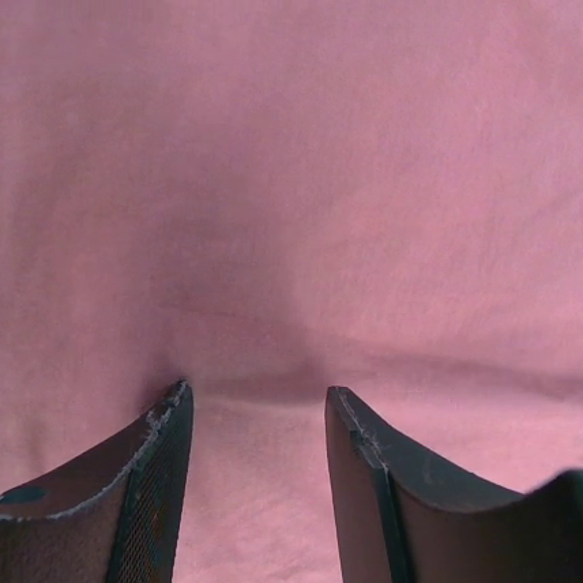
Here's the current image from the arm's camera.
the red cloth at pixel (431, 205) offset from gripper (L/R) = right: 5.2 cm
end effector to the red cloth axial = 5.2 cm
